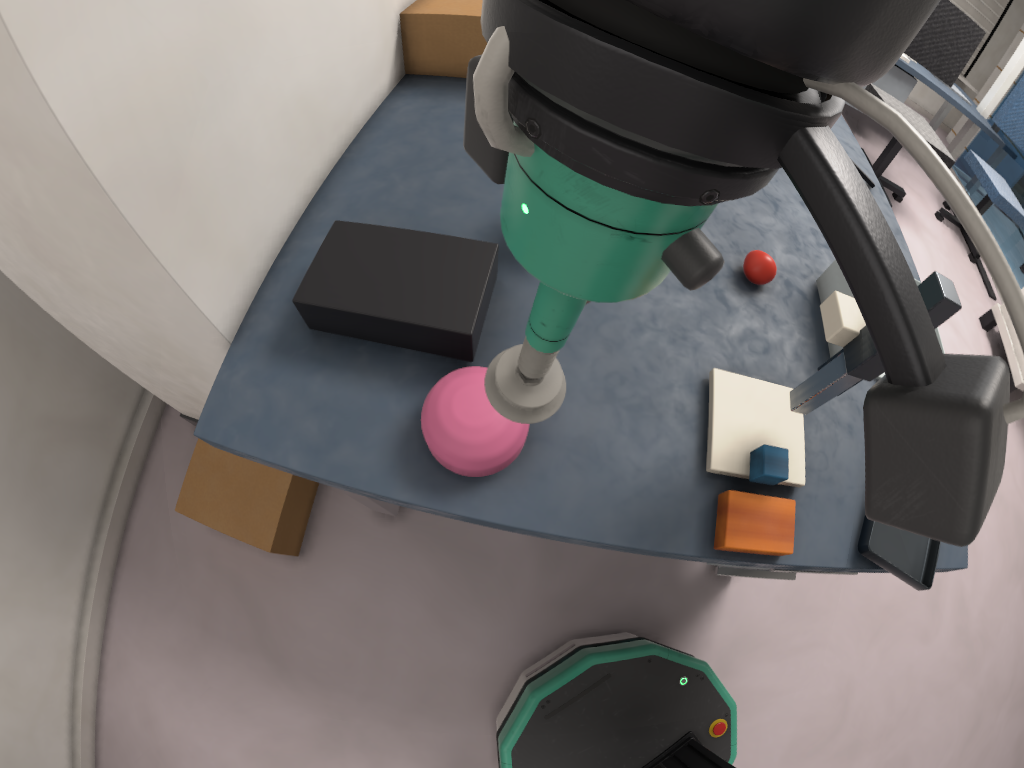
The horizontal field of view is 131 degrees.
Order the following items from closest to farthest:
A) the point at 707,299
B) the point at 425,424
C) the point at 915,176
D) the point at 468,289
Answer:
the point at 425,424, the point at 468,289, the point at 707,299, the point at 915,176

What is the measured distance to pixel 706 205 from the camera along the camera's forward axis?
7.4cm

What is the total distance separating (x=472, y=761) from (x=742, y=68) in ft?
4.32

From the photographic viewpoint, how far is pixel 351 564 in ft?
3.49

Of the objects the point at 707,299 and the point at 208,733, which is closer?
the point at 707,299

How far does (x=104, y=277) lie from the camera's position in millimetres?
368

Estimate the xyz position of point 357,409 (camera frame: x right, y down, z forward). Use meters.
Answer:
(-0.161, 0.027, 0.448)

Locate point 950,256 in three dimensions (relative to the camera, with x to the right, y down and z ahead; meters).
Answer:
(2.915, -0.848, 1.864)

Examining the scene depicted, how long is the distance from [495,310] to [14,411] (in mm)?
1228

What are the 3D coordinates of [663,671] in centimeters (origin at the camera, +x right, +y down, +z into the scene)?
(32.3, 61.2, 78.0)

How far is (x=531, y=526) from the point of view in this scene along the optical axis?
41.2 cm

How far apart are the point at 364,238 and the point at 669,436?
0.40 metres

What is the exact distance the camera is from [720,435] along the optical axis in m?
0.44

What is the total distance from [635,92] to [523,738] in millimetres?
1010

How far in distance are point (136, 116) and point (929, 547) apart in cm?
101.9

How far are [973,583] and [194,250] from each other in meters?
2.63

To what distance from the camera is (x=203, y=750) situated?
2.524 ft

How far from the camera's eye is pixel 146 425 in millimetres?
1105

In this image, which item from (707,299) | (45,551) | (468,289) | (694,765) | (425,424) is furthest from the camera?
(45,551)

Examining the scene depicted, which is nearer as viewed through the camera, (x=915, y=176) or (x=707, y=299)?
(x=707, y=299)

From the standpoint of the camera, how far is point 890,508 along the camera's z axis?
5.1cm

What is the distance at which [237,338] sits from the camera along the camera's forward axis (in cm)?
47.3

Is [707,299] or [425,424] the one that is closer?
[425,424]
